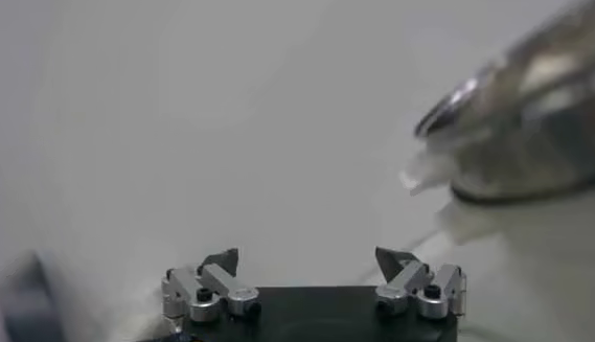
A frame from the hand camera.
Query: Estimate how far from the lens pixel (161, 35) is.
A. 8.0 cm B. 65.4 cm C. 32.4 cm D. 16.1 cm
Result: B
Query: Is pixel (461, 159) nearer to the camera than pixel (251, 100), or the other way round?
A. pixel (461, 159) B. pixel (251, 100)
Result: A
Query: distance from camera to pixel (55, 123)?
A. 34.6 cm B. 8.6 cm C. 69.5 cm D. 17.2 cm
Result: C
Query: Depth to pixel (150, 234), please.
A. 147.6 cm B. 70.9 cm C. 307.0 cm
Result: B
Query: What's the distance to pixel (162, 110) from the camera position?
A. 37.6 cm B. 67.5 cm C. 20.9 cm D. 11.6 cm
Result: B
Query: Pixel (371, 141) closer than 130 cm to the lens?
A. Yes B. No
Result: A
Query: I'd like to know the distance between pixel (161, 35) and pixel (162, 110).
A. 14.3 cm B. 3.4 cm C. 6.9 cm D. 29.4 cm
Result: A
